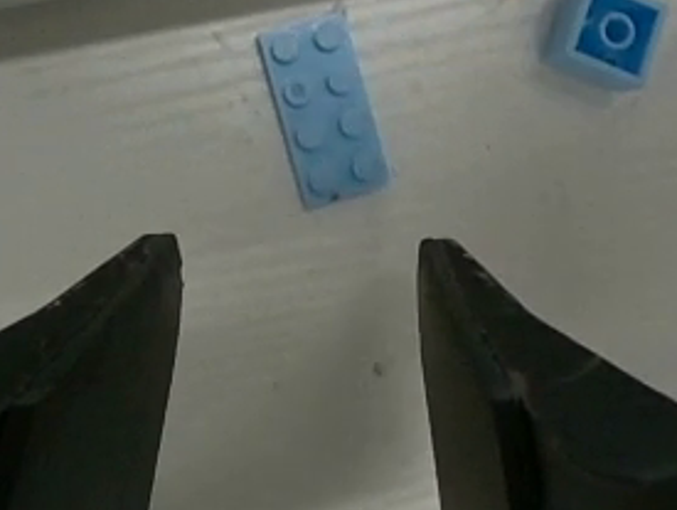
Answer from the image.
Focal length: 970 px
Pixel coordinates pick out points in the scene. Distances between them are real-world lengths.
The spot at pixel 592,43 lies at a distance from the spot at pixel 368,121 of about 4 centimeters.
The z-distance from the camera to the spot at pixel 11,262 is 16 centimeters.
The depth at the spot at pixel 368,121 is 17 centimeters.
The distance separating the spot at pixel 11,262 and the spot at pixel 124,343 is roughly 6 centimeters.
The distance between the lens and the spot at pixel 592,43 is 17 centimeters.
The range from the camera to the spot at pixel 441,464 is 13 centimeters.
